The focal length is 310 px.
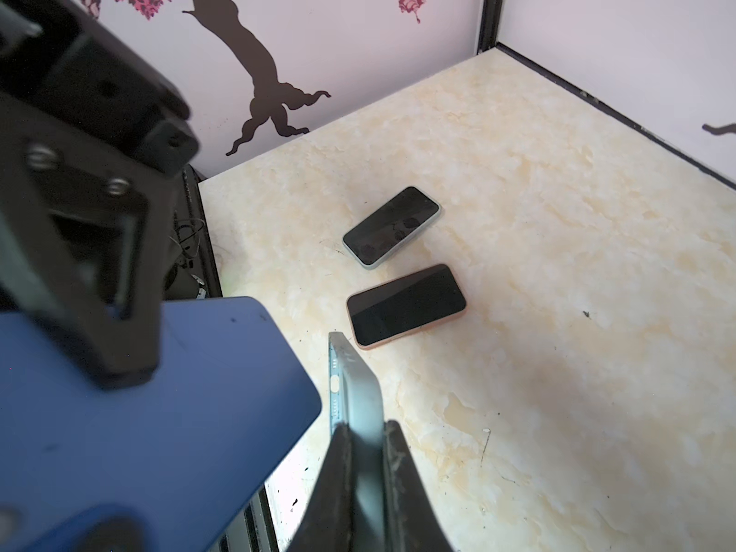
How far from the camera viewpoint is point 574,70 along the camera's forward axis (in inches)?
22.99

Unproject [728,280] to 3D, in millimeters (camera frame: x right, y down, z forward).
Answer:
(429, 4, 369)

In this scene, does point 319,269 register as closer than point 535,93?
Yes

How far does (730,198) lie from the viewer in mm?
420

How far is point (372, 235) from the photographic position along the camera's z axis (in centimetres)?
46.4

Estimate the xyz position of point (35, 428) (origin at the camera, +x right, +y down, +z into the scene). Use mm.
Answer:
(-67, 29, 64)

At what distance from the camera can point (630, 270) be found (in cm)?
39.1

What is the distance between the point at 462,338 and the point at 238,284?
1.075ft

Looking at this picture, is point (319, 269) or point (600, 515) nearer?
point (600, 515)

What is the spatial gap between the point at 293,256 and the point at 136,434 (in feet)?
1.35

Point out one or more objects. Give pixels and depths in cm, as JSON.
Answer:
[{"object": "pale grey-blue phone case", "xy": [362, 382], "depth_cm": 9.7}]

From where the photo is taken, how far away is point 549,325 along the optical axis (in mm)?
374

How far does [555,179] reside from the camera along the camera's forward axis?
47.8 centimetres

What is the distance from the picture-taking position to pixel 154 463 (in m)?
0.08

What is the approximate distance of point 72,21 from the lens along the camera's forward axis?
0.291 ft

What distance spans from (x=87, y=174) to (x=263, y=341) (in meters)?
0.09

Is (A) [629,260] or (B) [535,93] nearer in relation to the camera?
(A) [629,260]

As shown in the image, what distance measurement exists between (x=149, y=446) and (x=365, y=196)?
47.1 cm
